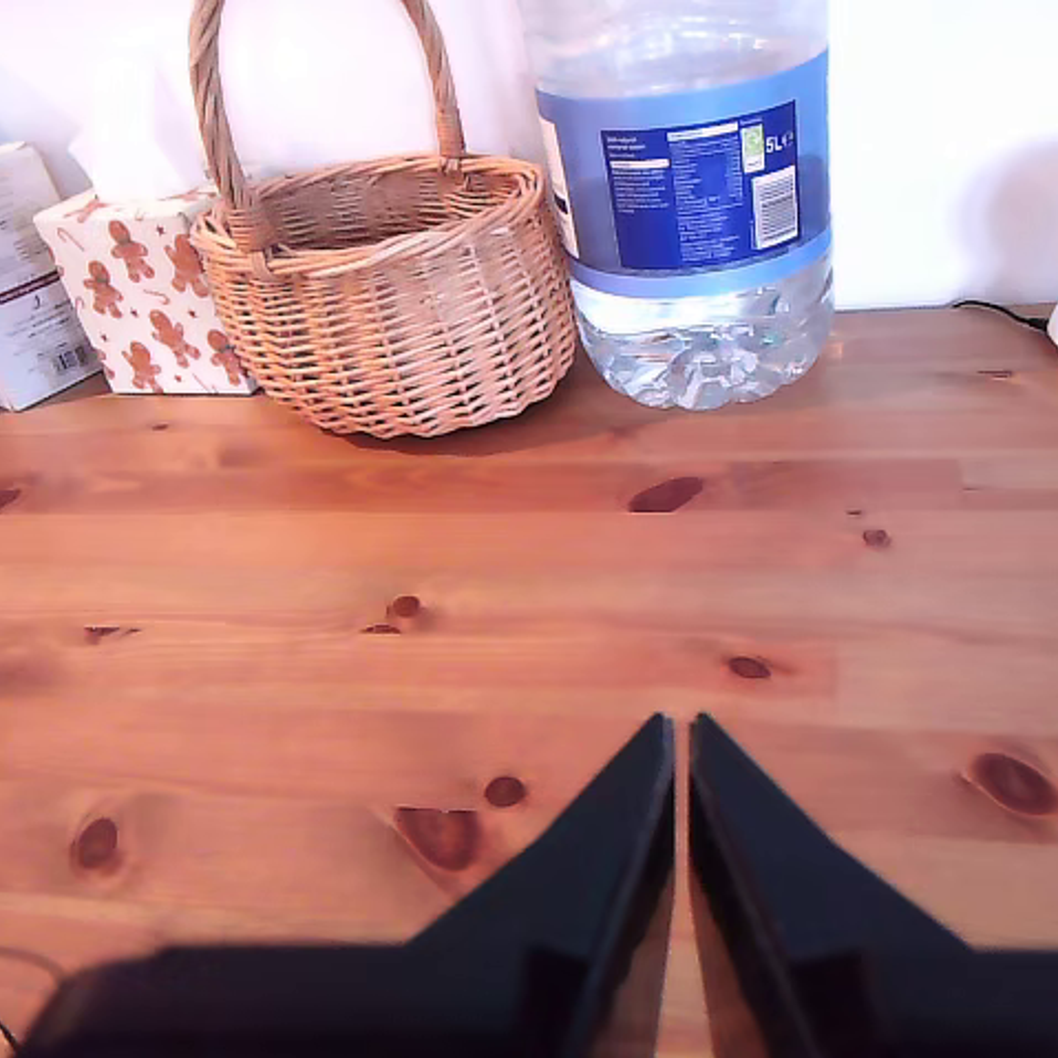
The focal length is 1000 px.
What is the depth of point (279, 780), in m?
0.383
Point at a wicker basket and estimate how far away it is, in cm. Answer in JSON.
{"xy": [392, 292], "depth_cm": 51.9}
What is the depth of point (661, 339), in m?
0.555
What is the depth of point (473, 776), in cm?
37.3
